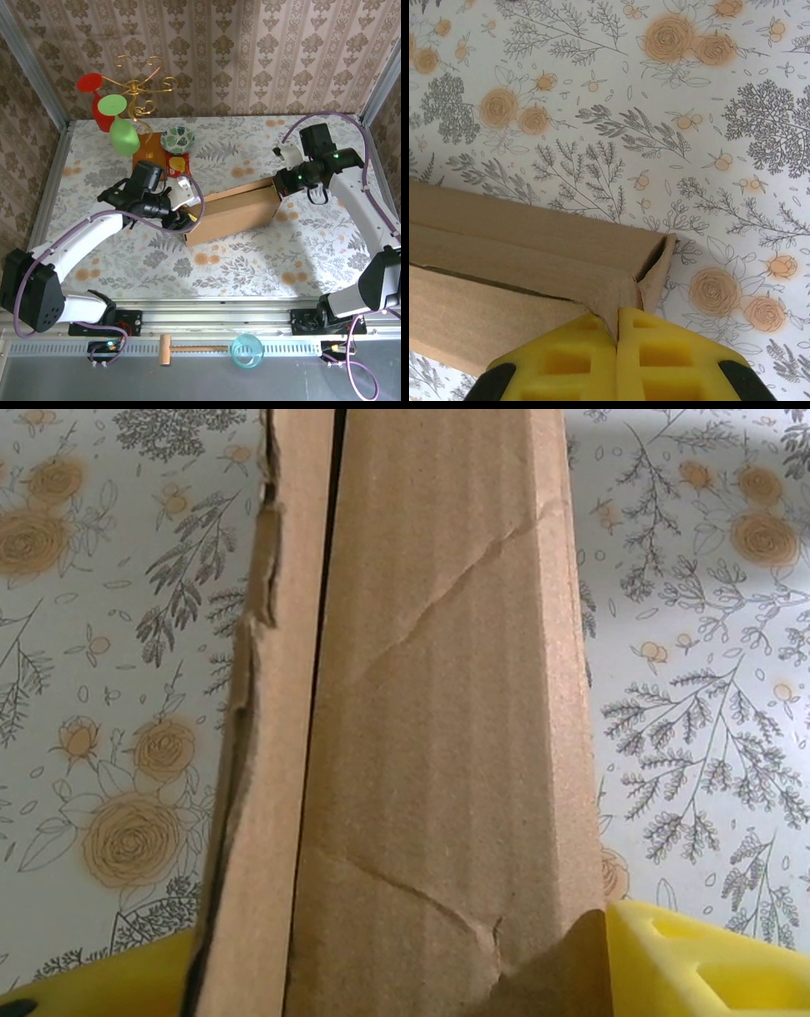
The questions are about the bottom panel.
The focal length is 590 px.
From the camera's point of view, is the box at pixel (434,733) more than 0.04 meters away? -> Yes
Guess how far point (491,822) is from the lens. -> It's roughly 0.089 meters from the lens.
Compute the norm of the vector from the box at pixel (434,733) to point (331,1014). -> It comes to 0.043 meters.
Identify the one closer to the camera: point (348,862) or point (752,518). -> Point (348,862), it seems.
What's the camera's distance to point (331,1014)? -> About 0.080 meters.
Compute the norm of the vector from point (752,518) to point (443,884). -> They're about 0.342 meters apart.
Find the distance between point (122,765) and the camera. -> 0.268 meters from the camera.
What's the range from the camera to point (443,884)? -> Estimated at 0.085 meters.
